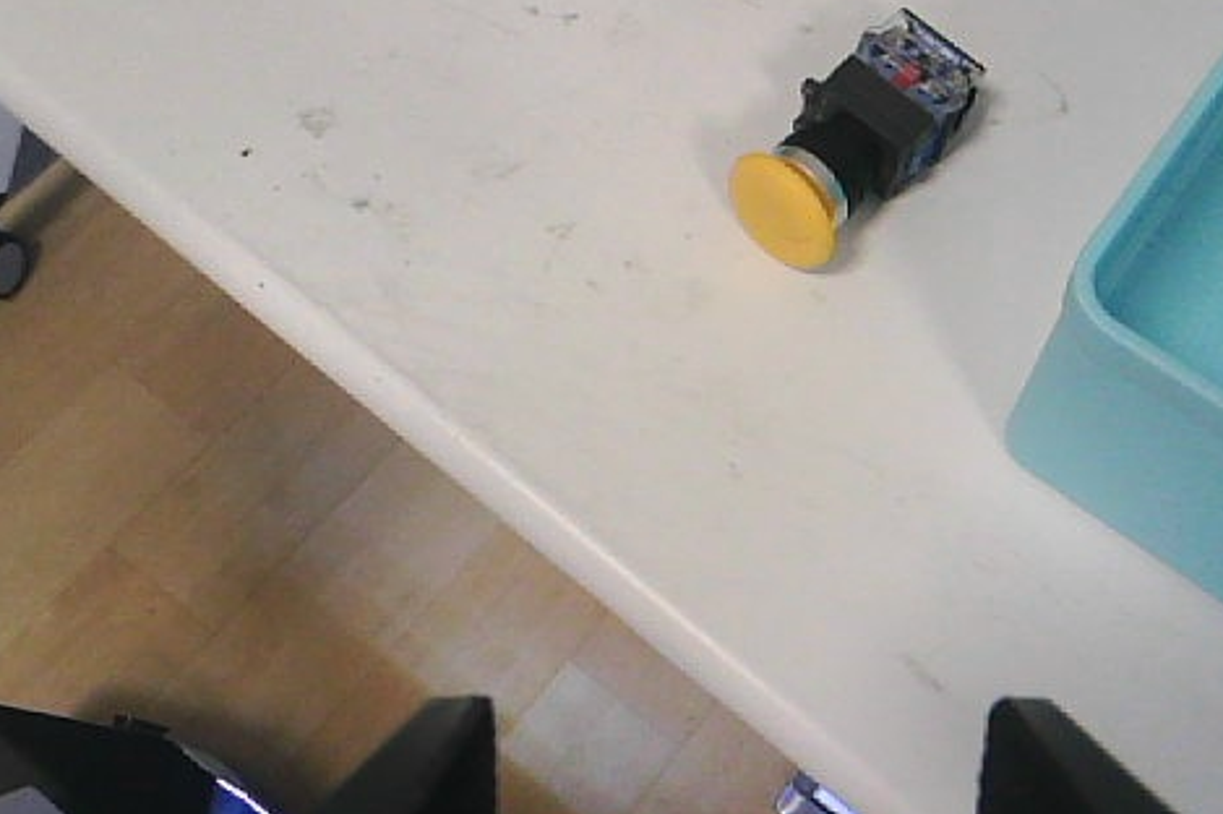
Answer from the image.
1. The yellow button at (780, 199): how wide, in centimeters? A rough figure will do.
Somewhere near 4 cm.
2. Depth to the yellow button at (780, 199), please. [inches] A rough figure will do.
14 in, roughly.
